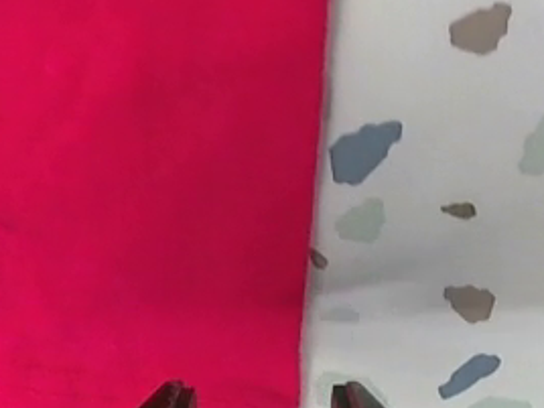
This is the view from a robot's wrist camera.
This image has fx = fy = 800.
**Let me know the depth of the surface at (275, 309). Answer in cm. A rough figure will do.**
17 centimetres.

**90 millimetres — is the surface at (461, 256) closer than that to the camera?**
Nope.

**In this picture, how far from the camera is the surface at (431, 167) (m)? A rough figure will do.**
0.15 metres.

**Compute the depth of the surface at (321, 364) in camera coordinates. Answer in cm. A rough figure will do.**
18 centimetres.

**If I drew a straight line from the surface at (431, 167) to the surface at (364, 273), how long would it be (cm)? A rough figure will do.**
3 centimetres.

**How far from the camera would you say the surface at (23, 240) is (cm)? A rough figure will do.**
17 centimetres.

